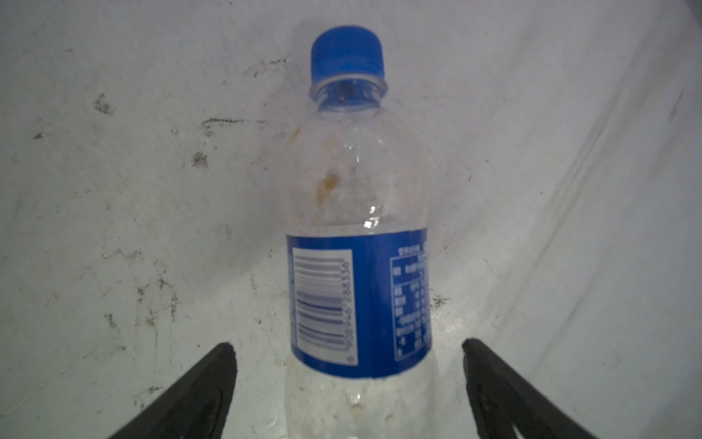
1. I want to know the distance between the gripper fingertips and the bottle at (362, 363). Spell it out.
Two centimetres
